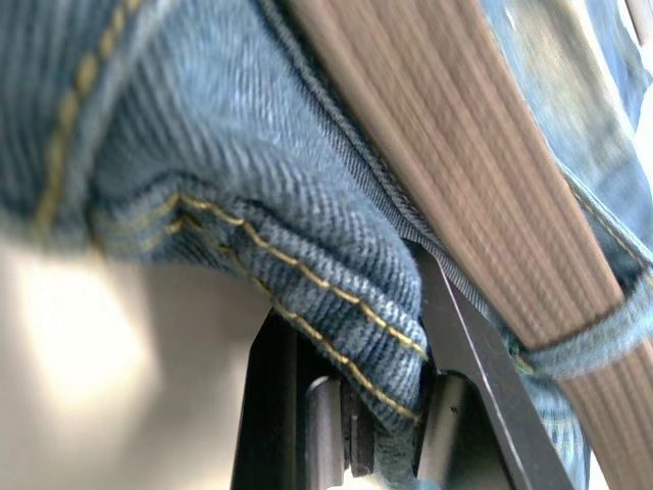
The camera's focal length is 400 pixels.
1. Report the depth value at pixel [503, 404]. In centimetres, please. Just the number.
5.5
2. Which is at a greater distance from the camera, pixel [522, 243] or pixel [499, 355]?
pixel [522, 243]
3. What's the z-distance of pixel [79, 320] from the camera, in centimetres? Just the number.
7.4
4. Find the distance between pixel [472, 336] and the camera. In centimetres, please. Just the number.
6.2
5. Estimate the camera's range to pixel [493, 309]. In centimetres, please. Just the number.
9.2
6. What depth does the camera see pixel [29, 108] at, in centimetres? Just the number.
7.3
